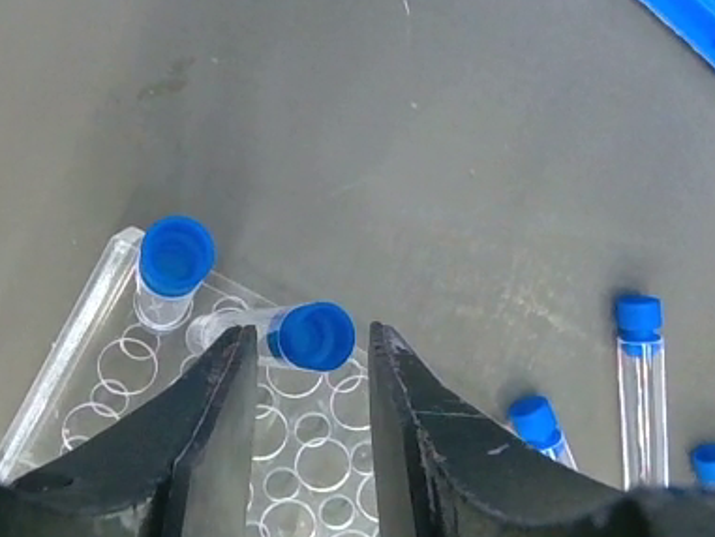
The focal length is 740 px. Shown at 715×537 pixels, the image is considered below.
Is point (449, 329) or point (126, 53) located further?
point (449, 329)

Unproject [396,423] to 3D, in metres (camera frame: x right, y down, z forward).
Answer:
(0.005, 0.020, 0.097)

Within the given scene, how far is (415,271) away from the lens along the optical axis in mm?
223

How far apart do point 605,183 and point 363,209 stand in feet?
0.25

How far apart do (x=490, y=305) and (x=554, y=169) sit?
0.148ft

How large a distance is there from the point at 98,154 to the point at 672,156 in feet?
0.57

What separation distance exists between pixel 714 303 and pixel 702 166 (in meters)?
0.04

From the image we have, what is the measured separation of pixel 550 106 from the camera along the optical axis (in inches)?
8.79

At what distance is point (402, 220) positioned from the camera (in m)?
0.22

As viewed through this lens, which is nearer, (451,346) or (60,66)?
(60,66)

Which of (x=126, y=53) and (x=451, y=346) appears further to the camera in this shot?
(x=451, y=346)

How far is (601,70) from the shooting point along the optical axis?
8.84 inches

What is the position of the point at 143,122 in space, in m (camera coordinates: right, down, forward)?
(-0.061, -0.042, 0.204)

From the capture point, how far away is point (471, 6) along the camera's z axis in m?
0.22

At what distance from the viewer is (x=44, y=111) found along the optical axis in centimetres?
19.9

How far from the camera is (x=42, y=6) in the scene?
7.72 inches

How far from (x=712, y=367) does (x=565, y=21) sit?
0.12 m

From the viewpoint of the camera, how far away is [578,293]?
0.23 m

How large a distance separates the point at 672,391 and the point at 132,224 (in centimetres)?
17.6

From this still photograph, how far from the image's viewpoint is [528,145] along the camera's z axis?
0.22 m

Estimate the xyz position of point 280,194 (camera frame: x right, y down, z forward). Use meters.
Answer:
(-0.023, -0.022, 0.213)
